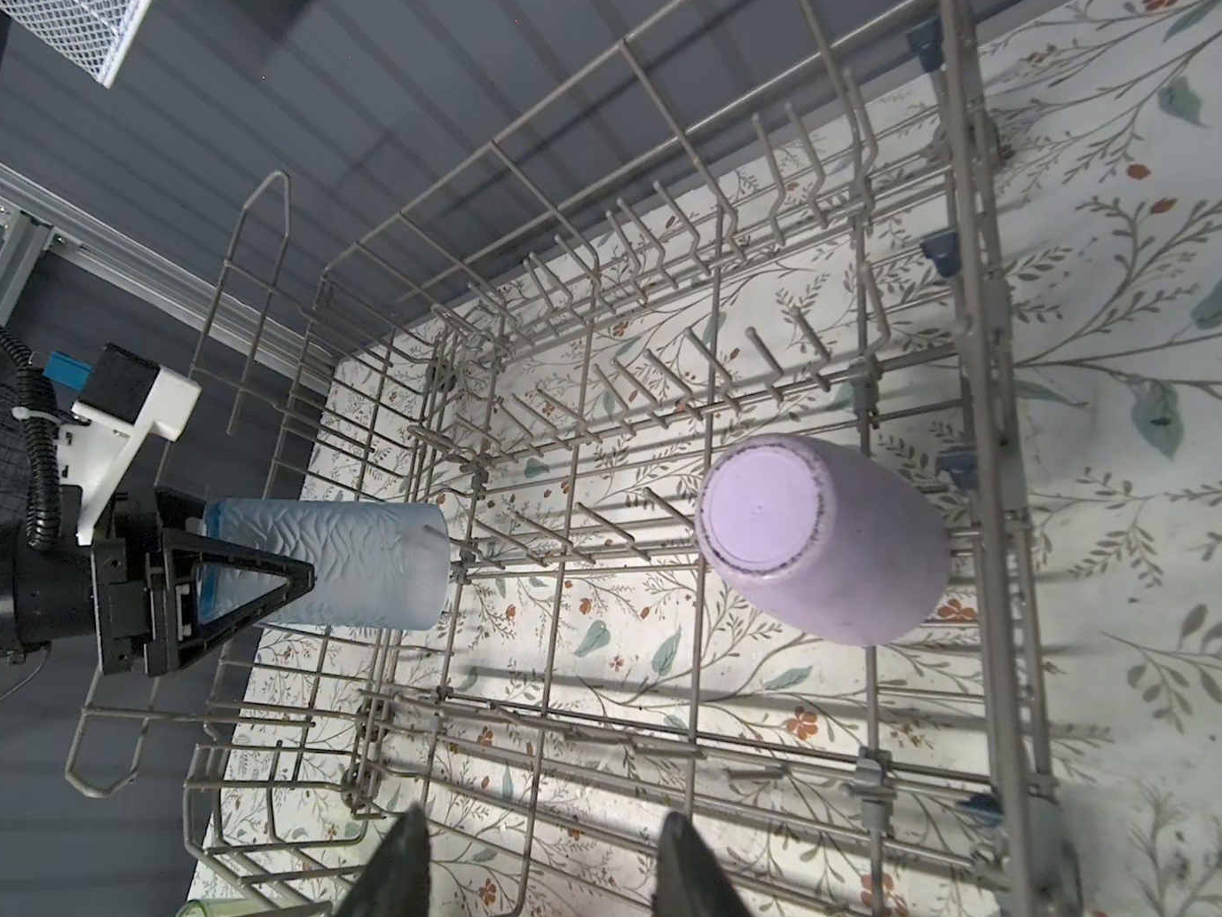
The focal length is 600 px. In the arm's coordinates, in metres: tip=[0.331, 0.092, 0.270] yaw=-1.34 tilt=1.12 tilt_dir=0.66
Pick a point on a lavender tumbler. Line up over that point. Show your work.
Lavender tumbler: pixel (823, 540)
Where the gripper would land: (902, 853)
Error right in the image ~ 0.024 m (measured parallel to the ground, though from here the point appears left of the landing spot)
Error up in the image ~ 0.084 m
Image right, in the arm's axes = (cos(yaw), sin(yaw)) = (cos(-1.34), sin(-1.34)) = (0.229, -0.973)
Image up, in the arm's axes = (-sin(yaw), cos(yaw)) = (0.973, 0.229)
Move = error right * image right + error up * image up = 0.024 * (0.229, -0.973) + 0.084 * (0.973, 0.229) = (0.087, -0.004) m
New position = tip + move = (0.331, 0.092) + (0.087, -0.004) = (0.418, 0.088) m
Distance to move = sqrt(0.087**2 + (-0.004)**2) = 0.087 m
Lined up already (within 0.02 m)? 0.087 >= 0.02, so no
